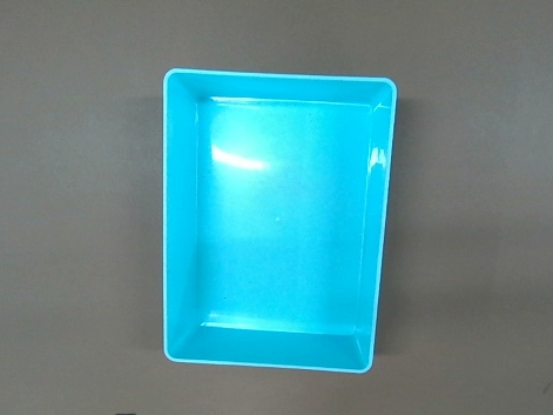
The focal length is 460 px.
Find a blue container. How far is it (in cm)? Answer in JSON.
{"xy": [277, 160], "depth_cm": 57.8}
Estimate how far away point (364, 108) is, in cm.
56.4
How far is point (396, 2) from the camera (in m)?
0.538
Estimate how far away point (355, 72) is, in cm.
55.4
